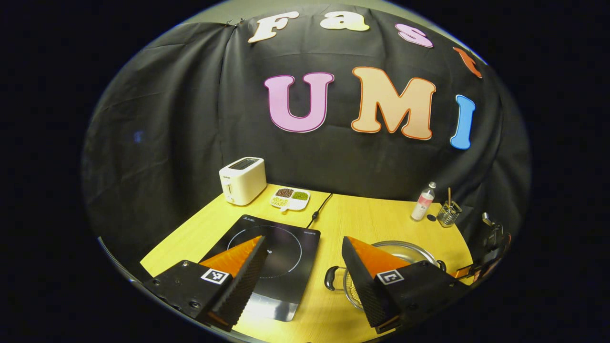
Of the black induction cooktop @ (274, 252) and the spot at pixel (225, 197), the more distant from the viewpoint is the spot at pixel (225, 197).
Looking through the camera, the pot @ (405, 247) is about 30.4 centimeters away.
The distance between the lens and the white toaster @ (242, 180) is 53.3 centimeters.
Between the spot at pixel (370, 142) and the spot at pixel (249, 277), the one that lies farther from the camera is the spot at pixel (370, 142).
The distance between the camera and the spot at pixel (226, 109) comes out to 63.2 centimeters.
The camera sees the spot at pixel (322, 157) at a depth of 63.2 centimeters.
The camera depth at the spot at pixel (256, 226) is 40.7 centimeters.
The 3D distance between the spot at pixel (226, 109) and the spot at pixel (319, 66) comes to 50.4 centimeters.
